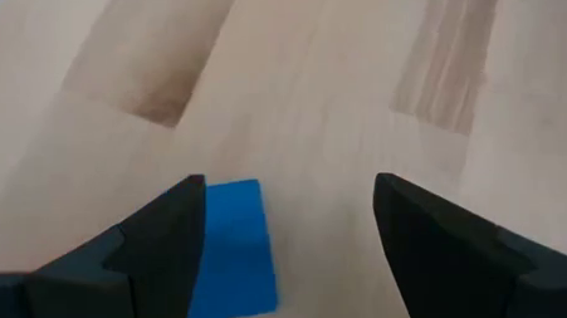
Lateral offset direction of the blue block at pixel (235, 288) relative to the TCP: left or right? Compared with the jaws, the blue block at pixel (235, 288) is off to the left.
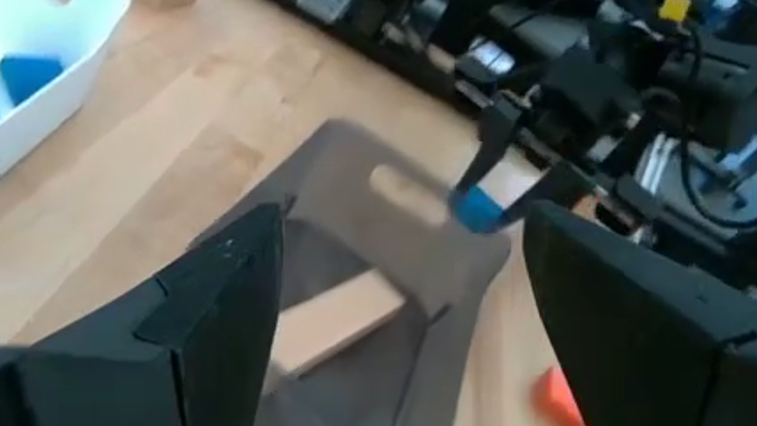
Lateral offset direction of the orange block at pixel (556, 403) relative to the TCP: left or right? Compared with the jaws, the orange block at pixel (556, 403) is off to the right.
